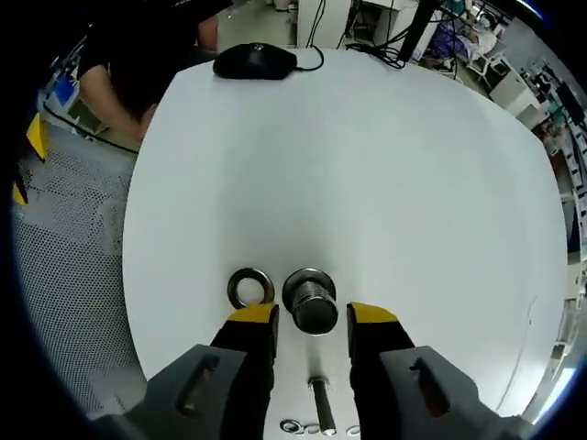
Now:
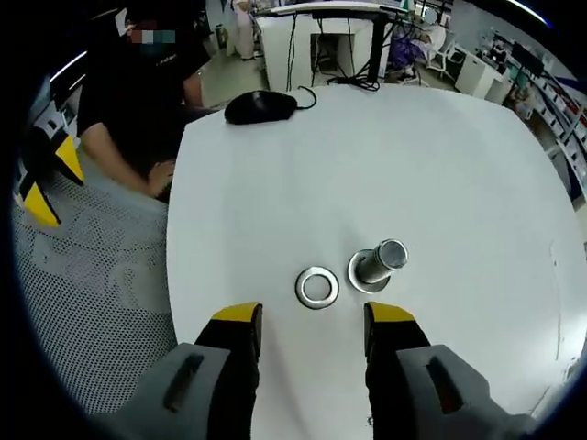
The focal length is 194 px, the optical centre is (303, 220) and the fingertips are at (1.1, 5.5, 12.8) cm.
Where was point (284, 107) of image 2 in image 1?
[283, 65]
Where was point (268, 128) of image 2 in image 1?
[258, 87]
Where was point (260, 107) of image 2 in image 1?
[255, 62]
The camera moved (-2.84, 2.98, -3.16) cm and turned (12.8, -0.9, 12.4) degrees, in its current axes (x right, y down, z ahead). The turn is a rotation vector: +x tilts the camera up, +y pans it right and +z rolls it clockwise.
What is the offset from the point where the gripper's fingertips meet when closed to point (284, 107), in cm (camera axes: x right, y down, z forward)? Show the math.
In image 1: (283, 65)
Lens distortion: too large to triangulate
Depth ~ 24.5 cm
Right of the camera ~ -2.7 cm
Down from the camera ~ -16.2 cm
Offset = (right, down, depth) - fingertips = (-2.7, -16.2, 24.5) - (1.1, 5.5, 12.8) = (-3.8, -21.7, 11.7) cm
Would the fingertips close on that exact spot? no
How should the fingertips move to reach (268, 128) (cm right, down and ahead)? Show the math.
In image 1: (258, 87)
Lens distortion: too large to triangulate
Depth ~ 24.6 cm
Right of the camera ~ -4.9 cm
Down from the camera ~ -12.8 cm
Offset = (right, down, depth) - fingertips = (-4.9, -12.8, 24.6) - (1.1, 5.5, 12.8) = (-6.0, -18.3, 11.8) cm
Would the fingertips close on that exact spot? no
